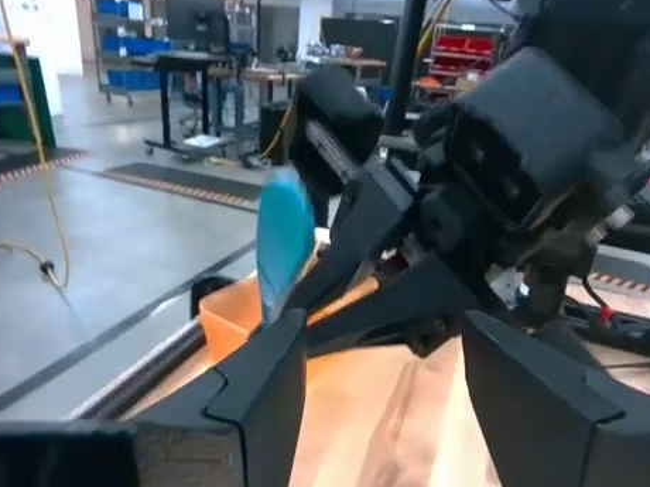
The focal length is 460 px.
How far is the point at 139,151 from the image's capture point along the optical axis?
15.119 feet

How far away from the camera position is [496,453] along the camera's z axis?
85mm

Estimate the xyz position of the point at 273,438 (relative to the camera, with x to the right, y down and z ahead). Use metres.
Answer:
(-0.008, 0.031, 0.074)

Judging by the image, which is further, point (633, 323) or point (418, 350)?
point (633, 323)

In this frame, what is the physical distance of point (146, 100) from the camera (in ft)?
20.07

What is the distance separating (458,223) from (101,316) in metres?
2.15

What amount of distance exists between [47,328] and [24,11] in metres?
4.11

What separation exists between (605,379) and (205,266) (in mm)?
2581

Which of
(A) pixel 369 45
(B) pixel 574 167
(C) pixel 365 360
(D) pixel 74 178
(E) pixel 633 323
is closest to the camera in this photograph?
(B) pixel 574 167

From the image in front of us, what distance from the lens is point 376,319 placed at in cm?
17.3

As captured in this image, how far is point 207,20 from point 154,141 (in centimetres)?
136.7

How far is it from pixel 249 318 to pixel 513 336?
46.9 cm

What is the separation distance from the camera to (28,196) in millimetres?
3278

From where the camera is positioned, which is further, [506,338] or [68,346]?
[68,346]

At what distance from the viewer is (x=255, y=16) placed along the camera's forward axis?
16.457ft

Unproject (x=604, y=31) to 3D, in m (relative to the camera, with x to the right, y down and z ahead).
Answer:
(0.110, -0.083, 0.174)

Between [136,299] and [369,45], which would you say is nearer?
[136,299]

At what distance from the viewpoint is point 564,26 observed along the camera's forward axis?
17.9 centimetres

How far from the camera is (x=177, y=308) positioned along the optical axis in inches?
84.28

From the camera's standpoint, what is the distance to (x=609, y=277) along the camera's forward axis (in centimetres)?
272.1

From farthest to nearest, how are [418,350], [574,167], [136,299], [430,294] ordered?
[136,299], [418,350], [430,294], [574,167]

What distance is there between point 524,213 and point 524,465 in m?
0.10

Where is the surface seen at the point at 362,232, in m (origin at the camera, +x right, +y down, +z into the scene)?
(0.015, -0.005, 0.185)
